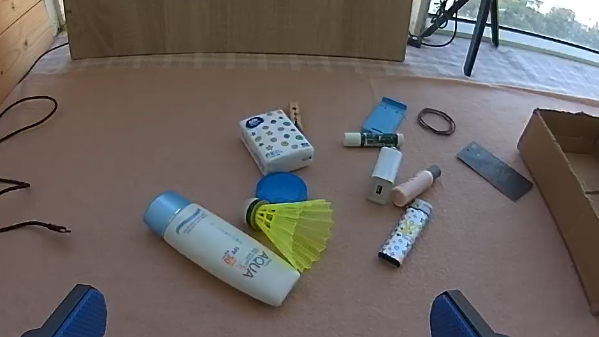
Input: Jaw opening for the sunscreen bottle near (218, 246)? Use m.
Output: 0.04
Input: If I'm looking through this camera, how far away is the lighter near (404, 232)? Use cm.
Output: 35
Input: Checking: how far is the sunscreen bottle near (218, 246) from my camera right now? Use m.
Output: 0.32
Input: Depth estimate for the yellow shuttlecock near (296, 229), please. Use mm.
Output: 317
